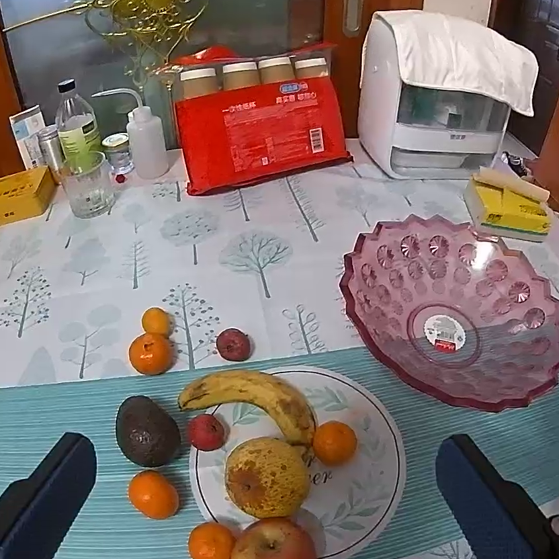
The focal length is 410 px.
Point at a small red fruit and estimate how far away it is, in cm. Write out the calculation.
Pixel: (206, 431)
Opposite edges: (192, 418), (221, 447)
Size in pixels = √((221 - 192)² + (447 - 418)²) = 41 px
Actual size ≈ 3.8 cm
Distance = focal length · actual size / size in pixels = 410 · 3.8 / 41 = 38.0 cm
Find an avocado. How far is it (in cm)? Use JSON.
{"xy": [145, 431], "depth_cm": 33.0}
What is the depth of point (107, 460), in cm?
36.3
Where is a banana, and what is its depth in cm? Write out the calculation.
Pixel: (263, 395)
Opposite edges: (192, 381), (315, 420)
Size in pixels = √((315 - 192)² + (420 - 381)²) = 129 px
Actual size ≈ 12.3 cm
Distance = focal length · actual size / size in pixels = 410 · 12.3 / 129 = 39.1 cm
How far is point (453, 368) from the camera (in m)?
0.421
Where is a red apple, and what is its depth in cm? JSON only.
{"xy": [274, 558], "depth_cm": 26.1}
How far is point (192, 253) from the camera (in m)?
0.545
